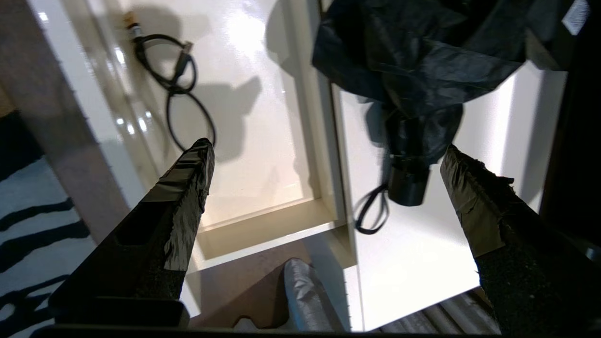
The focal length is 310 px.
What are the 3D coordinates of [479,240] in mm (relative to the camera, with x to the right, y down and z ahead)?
(58, 23, 100)

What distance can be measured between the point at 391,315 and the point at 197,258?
11.27 inches

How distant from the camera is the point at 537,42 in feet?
1.01

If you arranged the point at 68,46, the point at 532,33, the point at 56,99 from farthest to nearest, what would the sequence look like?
the point at 56,99 → the point at 532,33 → the point at 68,46

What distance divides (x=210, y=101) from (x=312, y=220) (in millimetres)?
206

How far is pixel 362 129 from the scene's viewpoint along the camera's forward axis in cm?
31.2

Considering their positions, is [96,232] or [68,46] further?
[96,232]

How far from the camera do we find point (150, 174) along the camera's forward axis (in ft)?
1.01

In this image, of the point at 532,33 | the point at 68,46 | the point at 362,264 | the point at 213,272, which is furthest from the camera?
the point at 213,272

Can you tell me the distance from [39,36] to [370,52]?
61.7 centimetres

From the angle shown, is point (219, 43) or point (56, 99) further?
point (56, 99)

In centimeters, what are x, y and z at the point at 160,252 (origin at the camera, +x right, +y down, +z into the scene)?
(-3.6, 2.1, 7.8)

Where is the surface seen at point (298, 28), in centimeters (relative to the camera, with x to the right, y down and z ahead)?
(-0.2, -16.4, 36.2)

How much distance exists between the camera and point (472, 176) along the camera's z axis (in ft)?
0.36

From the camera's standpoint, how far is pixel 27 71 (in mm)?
546

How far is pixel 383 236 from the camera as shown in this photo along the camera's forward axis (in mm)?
378

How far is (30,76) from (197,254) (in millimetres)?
470

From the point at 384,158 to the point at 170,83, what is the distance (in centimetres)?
25.7

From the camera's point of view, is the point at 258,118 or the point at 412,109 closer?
the point at 412,109

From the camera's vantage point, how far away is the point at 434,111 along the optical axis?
0.754 ft

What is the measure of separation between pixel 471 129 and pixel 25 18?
0.71 meters

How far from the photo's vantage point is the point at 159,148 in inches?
13.82

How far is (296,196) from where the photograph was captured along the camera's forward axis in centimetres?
46.8
